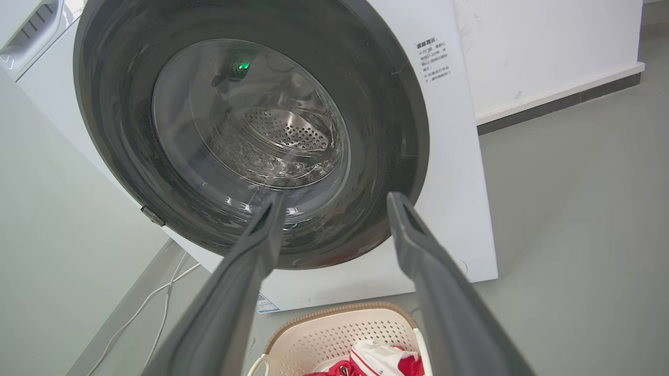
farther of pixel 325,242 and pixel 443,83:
Pixel 325,242.
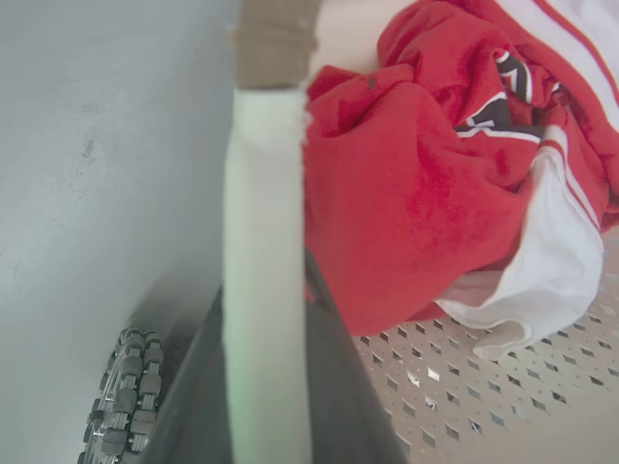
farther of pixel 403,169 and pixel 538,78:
Pixel 538,78.
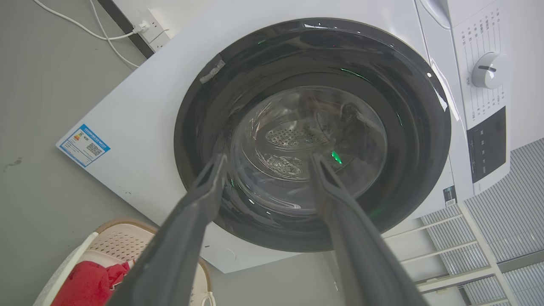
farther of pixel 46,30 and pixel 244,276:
Pixel 244,276.
